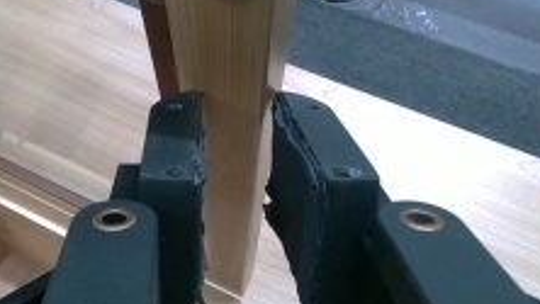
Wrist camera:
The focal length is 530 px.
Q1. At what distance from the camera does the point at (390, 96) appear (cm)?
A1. 148.2 centimetres

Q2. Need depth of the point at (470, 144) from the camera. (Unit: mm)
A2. 463 millimetres

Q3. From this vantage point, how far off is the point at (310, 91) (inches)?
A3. 18.6 inches

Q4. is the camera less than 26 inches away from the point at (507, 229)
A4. Yep

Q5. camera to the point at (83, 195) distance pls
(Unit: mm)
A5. 271 millimetres

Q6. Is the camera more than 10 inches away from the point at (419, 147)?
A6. Yep

